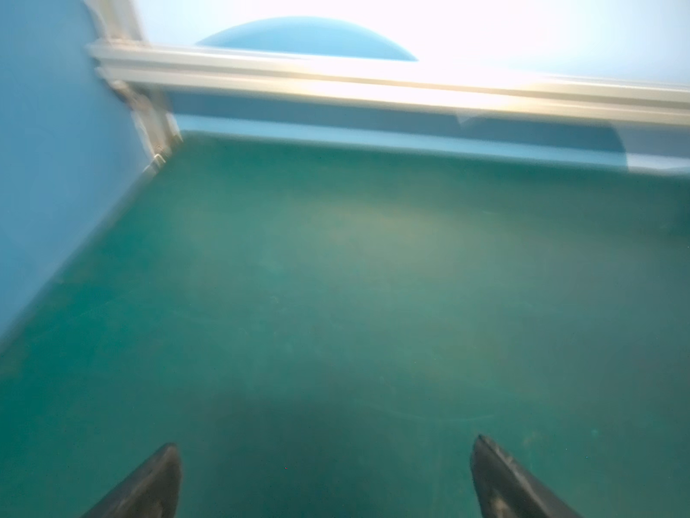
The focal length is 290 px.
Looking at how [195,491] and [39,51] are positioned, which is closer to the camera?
[195,491]

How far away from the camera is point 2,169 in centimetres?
24.2

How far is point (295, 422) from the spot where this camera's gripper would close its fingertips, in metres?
0.09

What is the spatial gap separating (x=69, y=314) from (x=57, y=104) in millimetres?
225

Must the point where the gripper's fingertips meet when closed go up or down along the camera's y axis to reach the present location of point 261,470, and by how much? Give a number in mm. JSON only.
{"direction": "down", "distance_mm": 47}

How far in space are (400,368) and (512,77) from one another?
315 millimetres

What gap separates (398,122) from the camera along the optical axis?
38.4 centimetres

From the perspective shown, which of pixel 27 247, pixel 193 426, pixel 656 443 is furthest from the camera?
pixel 27 247

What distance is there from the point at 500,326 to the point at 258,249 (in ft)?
0.68

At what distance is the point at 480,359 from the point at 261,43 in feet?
1.25

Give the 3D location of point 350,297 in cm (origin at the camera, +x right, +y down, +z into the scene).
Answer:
(0.4, 3.1, 23.3)

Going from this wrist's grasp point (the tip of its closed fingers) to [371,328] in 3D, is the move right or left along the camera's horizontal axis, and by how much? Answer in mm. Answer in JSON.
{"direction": "right", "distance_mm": 27}

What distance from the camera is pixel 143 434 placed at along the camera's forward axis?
0.491 ft

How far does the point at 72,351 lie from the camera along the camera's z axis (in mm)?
178

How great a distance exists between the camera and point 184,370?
7.01 inches

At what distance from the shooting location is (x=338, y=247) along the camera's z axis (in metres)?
0.27

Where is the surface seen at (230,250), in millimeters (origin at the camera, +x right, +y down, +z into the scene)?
(-105, -6, 257)

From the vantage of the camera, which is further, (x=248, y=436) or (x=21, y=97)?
(x=21, y=97)

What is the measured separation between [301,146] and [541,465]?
0.38 metres

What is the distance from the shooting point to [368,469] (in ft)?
0.50

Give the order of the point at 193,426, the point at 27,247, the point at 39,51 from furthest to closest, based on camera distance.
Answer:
the point at 39,51
the point at 27,247
the point at 193,426

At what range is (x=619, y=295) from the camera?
0.872 ft

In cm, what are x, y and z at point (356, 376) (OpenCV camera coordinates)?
(0.7, 7.4, 18.8)

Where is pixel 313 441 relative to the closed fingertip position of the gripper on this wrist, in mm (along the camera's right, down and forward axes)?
(-10, 38, 70)

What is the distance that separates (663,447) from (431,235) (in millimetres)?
201

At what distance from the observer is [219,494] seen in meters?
0.14

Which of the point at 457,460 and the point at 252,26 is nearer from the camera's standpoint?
the point at 457,460
